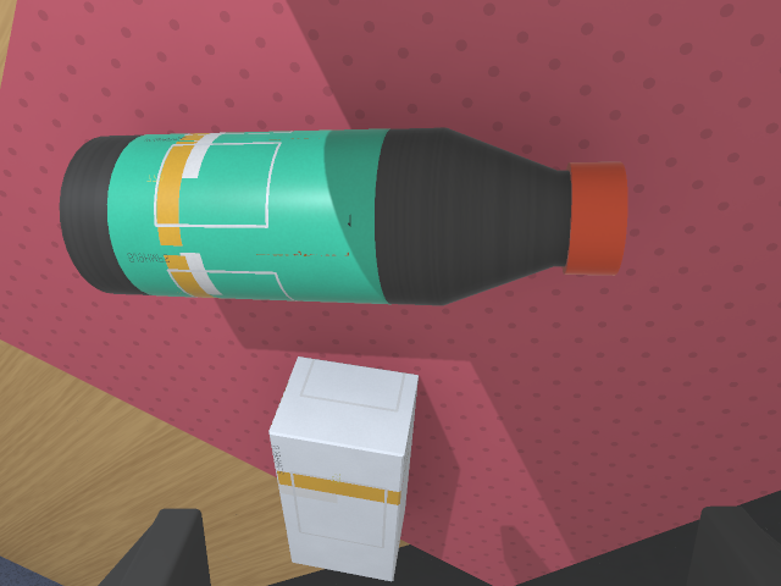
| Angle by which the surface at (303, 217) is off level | 35° |
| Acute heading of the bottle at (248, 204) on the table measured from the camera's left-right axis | 6° |
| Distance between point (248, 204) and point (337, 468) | 12.4 cm |
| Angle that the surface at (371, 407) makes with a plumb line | 0° |
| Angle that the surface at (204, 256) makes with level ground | 7° |
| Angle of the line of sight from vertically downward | 42° |
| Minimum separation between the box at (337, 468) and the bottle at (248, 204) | 6.3 cm |
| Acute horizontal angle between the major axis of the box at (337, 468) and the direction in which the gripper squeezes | 88° |
